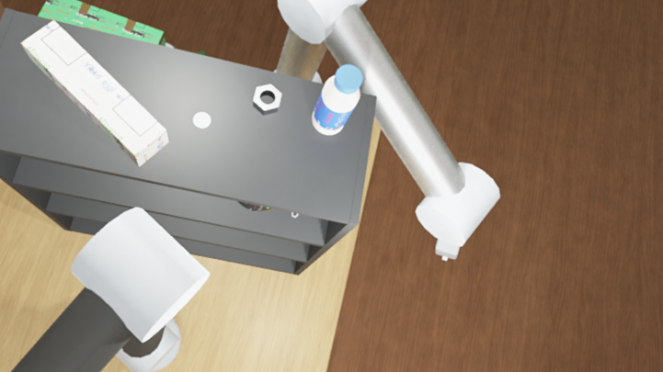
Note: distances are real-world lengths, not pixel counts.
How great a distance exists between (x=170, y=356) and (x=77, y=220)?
1.080 feet

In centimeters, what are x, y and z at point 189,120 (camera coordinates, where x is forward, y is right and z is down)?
(67.9, -17.5, -8.1)

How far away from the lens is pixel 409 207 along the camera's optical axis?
2.17 metres

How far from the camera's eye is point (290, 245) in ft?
3.28

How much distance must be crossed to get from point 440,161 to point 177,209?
1.327 feet

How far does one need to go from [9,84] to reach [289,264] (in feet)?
2.15

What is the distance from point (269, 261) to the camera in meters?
1.15

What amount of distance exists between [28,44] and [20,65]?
0.04m

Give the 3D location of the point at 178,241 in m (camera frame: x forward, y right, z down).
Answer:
(1.127, -0.312, 0.113)

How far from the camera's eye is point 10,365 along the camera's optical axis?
1016 millimetres

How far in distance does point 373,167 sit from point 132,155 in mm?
1608

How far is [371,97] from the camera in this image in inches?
29.06

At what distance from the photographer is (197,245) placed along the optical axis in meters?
1.13

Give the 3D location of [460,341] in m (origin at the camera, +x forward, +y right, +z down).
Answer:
(2.060, 0.472, 0.570)

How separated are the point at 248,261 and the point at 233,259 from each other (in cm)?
3.2

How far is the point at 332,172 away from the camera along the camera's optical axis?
0.70 meters

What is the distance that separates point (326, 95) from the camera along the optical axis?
2.069ft

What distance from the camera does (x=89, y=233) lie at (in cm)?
109.6
